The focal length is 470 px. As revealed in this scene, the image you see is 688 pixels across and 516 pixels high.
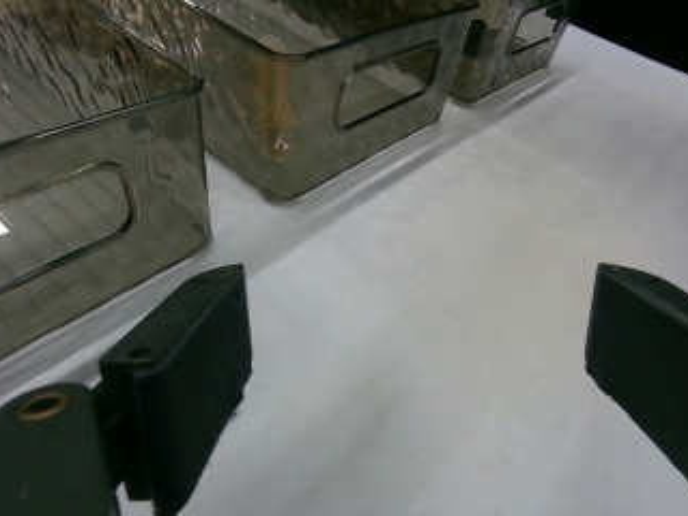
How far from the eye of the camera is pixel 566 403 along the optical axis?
179mm

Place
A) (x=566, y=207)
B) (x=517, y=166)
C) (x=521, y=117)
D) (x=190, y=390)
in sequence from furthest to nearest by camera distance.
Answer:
(x=521, y=117), (x=517, y=166), (x=566, y=207), (x=190, y=390)

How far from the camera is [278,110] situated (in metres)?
0.199

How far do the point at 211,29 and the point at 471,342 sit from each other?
0.560 feet

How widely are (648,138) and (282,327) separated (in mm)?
332

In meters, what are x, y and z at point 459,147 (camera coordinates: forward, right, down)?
(0.297, 0.075, -0.072)

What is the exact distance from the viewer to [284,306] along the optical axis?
7.70 inches

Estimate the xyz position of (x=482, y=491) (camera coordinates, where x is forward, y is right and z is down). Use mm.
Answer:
(153, 47, 79)

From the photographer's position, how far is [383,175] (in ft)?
0.871

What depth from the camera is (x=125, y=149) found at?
5.94 inches

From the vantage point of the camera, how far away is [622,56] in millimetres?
469

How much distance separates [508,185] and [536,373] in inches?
5.09

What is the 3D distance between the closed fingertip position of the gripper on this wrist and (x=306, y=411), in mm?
78

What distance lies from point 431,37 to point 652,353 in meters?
0.213

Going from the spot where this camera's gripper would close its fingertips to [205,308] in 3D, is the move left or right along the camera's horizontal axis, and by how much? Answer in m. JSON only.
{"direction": "left", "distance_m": 0.042}

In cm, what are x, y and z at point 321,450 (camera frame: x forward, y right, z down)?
(15.7, -0.7, 6.5)

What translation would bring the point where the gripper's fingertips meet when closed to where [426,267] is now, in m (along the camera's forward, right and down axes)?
(0.108, 0.021, -0.003)

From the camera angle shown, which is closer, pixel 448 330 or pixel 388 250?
pixel 448 330

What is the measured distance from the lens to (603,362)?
9.2 centimetres

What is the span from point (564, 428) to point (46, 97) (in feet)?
1.012

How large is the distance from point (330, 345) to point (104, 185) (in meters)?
0.097

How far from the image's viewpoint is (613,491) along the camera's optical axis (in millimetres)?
157

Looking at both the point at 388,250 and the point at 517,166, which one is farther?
the point at 517,166

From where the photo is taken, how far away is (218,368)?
8.2 cm

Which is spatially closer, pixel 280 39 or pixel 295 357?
pixel 295 357

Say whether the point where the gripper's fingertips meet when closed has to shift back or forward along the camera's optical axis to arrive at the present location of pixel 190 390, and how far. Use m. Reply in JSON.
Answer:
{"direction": "back", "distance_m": 0.040}

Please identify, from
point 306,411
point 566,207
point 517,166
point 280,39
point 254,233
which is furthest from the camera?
point 280,39
